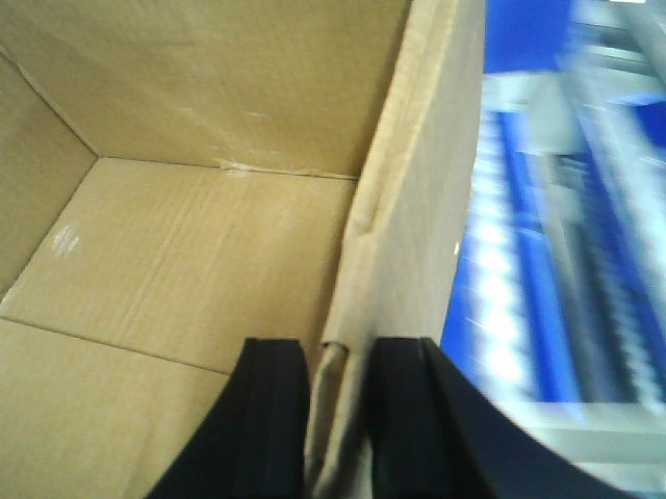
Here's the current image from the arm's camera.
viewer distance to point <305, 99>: 30.8 centimetres
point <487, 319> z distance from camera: 38.4 centimetres
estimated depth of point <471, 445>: 7.3 centimetres
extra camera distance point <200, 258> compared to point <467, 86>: 14.0 centimetres
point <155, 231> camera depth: 36.8 centimetres
